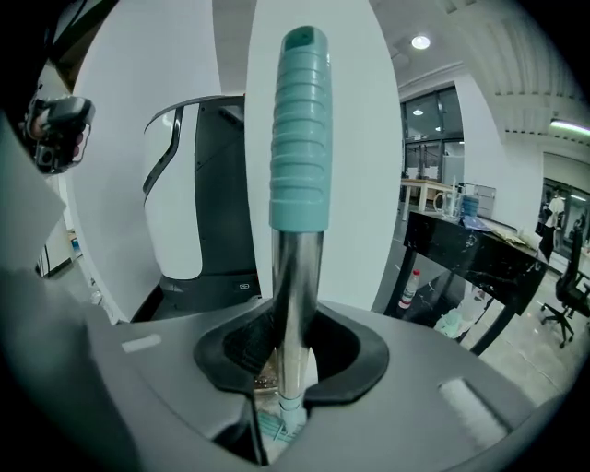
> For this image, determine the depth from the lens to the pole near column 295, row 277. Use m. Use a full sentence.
Seen from the camera, the pole near column 295, row 277 lies at a depth of 0.074 meters.
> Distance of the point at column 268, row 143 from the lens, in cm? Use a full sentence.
The z-distance from the camera to the point at column 268, row 143 is 28.1 centimeters.
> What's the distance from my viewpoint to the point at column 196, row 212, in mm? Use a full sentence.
In camera coordinates, the point at column 196, row 212 has a depth of 486 millimeters.
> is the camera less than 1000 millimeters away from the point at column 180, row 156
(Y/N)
Y
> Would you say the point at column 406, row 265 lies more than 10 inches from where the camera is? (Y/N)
Y
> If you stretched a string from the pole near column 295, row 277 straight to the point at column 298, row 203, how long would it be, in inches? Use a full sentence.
The segment joining the pole near column 295, row 277 and the point at column 298, row 203 has a length of 1.6 inches.
